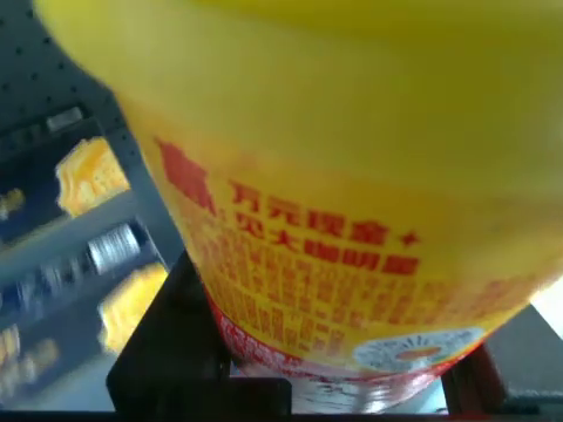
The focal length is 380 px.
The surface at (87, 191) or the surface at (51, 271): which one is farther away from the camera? The surface at (87, 191), I'd say.
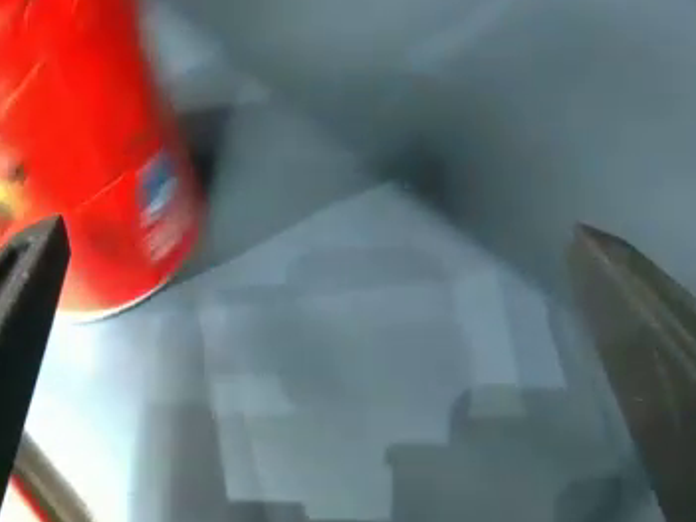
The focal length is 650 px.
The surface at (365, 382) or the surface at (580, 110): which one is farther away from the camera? The surface at (580, 110), I'd say.
